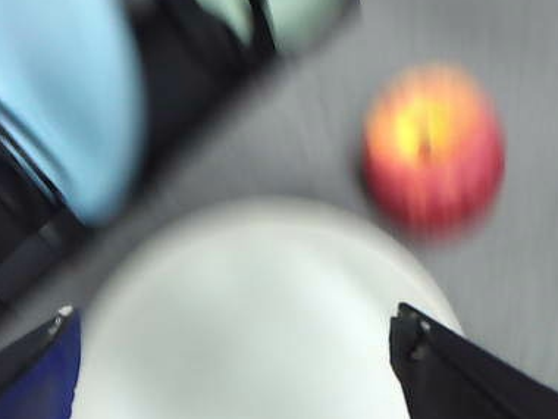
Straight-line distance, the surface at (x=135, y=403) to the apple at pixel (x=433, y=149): 20 cm.
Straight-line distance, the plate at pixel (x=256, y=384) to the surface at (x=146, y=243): 11 cm.
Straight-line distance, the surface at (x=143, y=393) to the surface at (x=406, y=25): 28 cm.
